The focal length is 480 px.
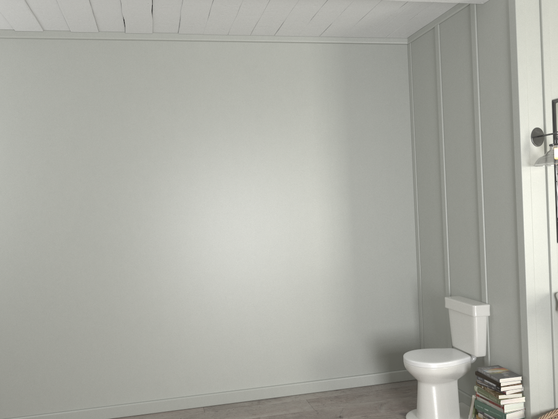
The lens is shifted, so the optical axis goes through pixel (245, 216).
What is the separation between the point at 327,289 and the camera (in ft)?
12.5

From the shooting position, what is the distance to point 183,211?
11.8 feet

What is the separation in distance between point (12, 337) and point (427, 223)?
10.5 feet

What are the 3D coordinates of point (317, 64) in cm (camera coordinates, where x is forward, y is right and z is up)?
(377, 57, 120)

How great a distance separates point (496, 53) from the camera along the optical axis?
2936 mm

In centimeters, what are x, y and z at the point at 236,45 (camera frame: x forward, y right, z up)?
(364, -6, 130)

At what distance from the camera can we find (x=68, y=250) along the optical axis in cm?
344

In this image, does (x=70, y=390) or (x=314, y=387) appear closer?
(x=70, y=390)

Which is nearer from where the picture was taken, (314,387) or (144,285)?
(144,285)

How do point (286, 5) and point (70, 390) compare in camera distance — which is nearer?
point (286, 5)

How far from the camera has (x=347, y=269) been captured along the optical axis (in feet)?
12.6

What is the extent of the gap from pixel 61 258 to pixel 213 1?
2027 millimetres

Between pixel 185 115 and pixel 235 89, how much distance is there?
43cm

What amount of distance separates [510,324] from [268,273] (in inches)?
65.0

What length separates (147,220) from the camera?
11.6 ft

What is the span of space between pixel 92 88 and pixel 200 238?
1.33 metres

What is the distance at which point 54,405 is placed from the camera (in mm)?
3429

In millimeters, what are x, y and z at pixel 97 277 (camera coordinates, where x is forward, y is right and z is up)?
(3473, -1068, -439)

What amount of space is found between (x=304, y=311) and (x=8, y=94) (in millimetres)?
2676

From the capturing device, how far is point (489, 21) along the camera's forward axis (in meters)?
2.99

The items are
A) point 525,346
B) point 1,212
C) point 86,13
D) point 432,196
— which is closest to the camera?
point 525,346

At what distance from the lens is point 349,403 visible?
3.55 m

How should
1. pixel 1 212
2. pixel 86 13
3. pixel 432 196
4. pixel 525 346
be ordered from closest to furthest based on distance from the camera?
1. pixel 525 346
2. pixel 86 13
3. pixel 1 212
4. pixel 432 196
